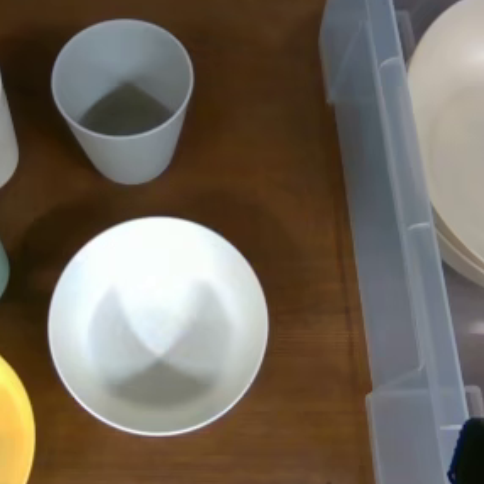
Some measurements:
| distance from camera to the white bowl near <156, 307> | 348 mm. |
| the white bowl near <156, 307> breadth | 121 mm. |
